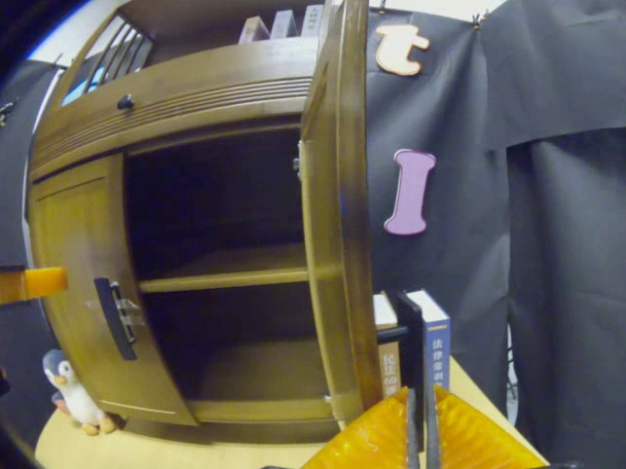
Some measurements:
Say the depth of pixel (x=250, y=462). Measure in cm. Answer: The camera sees pixel (x=250, y=462) at a depth of 45.5 centimeters.
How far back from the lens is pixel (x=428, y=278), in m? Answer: In this image, the depth of pixel (x=428, y=278) is roughly 1.051 meters.
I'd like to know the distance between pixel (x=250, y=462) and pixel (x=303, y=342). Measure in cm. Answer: Pixel (x=250, y=462) and pixel (x=303, y=342) sit about 37.1 centimeters from each other.
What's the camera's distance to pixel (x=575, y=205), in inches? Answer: The camera sees pixel (x=575, y=205) at a depth of 19.8 inches.
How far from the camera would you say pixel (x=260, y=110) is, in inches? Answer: Along the camera's viewing axis, pixel (x=260, y=110) is 14.5 inches out.
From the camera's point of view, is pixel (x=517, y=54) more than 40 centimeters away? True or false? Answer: True
